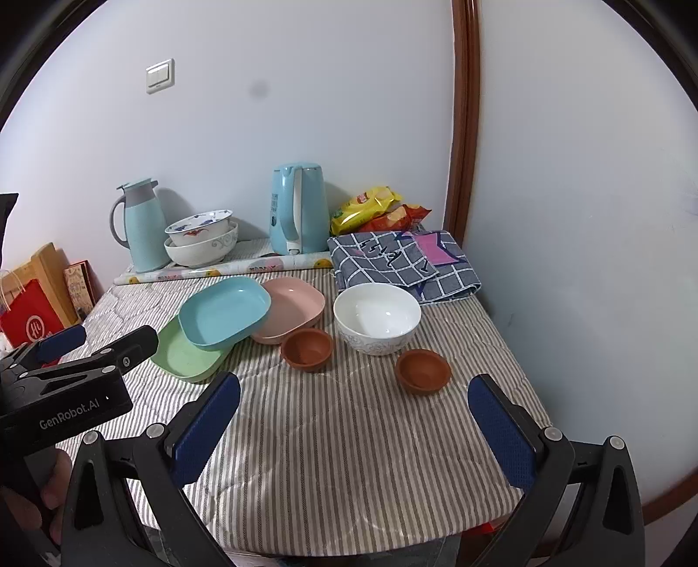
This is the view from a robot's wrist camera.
the white bowl physical width (cm)	12
the pink plate seen at (x=295, y=308) camera range (cm)	46
the green plate seen at (x=187, y=355) depth from viewpoint (cm)	35
3D distance between the pink plate seen at (x=295, y=308) and the green plate seen at (x=187, y=355) (cm)	20
distant one of the striped tablecloth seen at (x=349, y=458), the blue plate seen at (x=222, y=317)	blue plate
Distance (the white bowl seen at (x=377, y=317), the blue plate seen at (x=222, y=317)) (cm)	24
